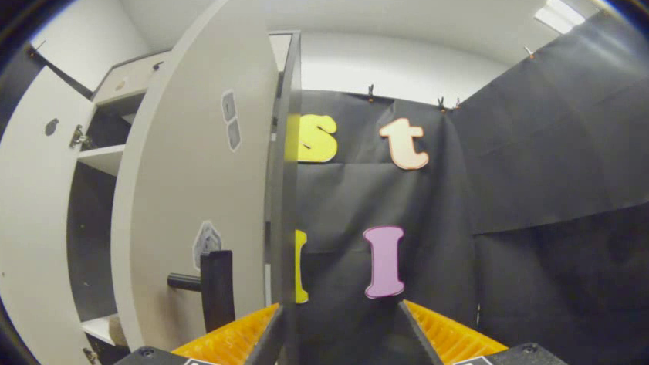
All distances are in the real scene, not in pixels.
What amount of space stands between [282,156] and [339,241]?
568 millimetres

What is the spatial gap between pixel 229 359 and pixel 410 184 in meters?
0.93

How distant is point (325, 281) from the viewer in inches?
31.39

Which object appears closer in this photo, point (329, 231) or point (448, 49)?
point (329, 231)

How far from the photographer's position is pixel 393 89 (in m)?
1.14

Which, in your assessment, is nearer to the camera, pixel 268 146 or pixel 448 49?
pixel 268 146

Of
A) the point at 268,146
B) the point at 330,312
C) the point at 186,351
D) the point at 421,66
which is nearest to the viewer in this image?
the point at 186,351

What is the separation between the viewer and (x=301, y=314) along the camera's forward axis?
747mm

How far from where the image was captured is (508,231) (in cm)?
69.2

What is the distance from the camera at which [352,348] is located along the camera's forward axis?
0.73 metres

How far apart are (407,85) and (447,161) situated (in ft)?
1.94

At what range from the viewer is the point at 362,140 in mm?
1014

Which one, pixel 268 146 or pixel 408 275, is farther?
pixel 408 275

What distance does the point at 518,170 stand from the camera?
673 mm

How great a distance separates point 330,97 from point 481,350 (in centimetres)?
112.2

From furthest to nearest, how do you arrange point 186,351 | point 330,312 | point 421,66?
point 421,66 → point 330,312 → point 186,351

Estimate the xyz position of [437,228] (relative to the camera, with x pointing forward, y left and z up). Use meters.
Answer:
(0.869, -0.441, -0.195)

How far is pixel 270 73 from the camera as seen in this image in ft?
1.19

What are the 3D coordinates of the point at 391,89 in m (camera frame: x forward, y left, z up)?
(1.136, -0.330, 0.540)

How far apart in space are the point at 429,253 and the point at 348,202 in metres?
0.39

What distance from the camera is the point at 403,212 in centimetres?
88.4

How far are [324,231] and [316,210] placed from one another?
0.304ft

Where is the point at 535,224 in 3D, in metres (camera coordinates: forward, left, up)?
(0.579, -0.699, -0.129)
